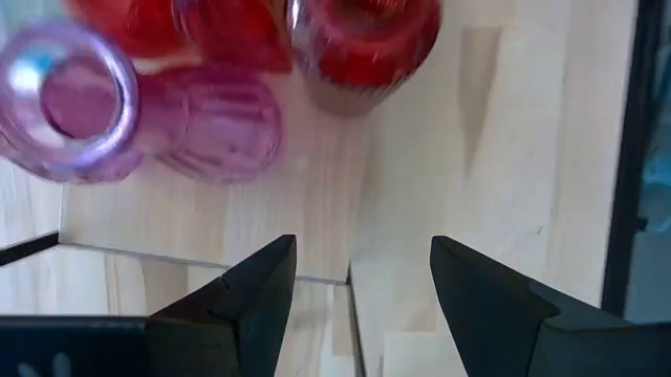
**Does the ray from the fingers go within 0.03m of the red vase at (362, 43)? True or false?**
False.

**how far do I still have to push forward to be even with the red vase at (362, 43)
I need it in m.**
~0.006m.

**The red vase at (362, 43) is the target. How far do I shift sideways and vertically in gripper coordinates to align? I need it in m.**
0.003m left / 0.062m up.

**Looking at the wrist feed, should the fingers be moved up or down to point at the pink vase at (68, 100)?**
Up.

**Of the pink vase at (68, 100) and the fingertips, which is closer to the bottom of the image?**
The fingertips.

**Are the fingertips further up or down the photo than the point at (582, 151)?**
Down.

